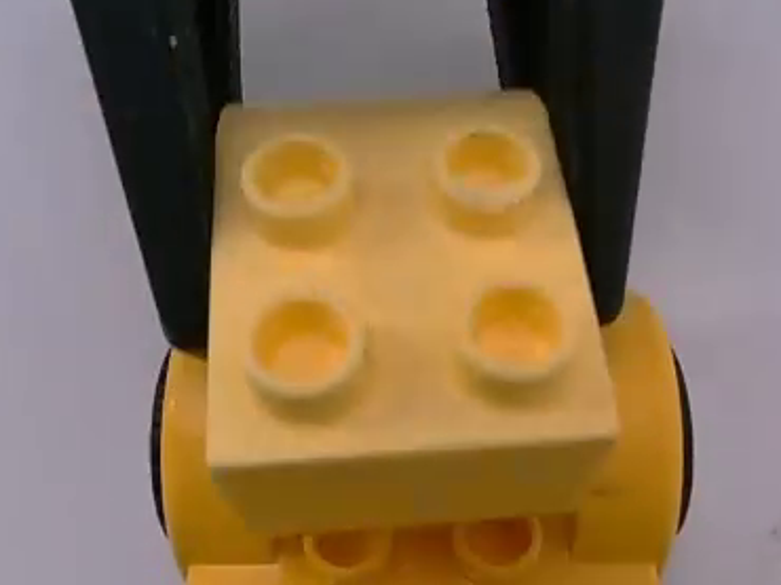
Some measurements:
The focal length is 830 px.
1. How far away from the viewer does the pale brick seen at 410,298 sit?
The depth is 7.2cm.
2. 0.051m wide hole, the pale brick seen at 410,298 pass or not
yep
